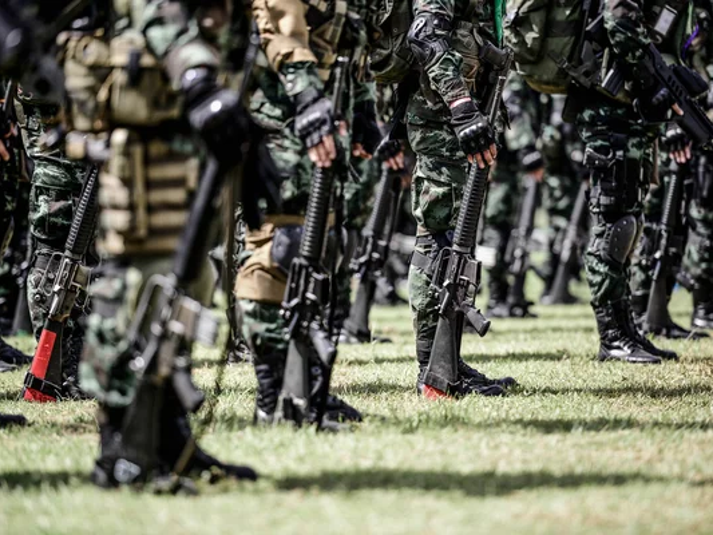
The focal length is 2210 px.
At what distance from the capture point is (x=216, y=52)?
759 centimetres

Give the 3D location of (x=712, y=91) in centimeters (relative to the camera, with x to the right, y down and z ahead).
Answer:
(321, -159, 1995)

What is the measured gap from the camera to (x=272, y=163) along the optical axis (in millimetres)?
8538

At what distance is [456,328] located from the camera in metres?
12.2

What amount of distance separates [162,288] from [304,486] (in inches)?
37.3

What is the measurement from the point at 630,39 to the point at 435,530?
26.2ft

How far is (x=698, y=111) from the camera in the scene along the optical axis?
15559 millimetres

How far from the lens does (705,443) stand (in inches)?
381

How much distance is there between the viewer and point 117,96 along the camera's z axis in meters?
7.52

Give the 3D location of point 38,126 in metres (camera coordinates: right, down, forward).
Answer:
(-1.82, -0.81, 12.66)

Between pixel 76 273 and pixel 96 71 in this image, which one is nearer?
pixel 96 71

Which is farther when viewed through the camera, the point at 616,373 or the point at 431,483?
the point at 616,373

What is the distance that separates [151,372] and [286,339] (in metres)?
2.35

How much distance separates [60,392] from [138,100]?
5.23 meters

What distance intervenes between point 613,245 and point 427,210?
3.04 metres

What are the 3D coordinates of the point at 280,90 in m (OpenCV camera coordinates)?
(-0.35, -0.80, 10.01)

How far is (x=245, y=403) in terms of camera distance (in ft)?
38.3

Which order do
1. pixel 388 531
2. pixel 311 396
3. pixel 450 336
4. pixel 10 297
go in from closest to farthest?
pixel 388 531 < pixel 311 396 < pixel 450 336 < pixel 10 297

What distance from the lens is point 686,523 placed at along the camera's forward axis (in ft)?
23.2

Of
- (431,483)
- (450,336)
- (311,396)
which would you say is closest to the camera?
(431,483)

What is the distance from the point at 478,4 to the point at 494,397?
2216mm

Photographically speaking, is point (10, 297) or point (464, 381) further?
point (10, 297)

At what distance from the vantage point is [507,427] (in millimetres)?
10332
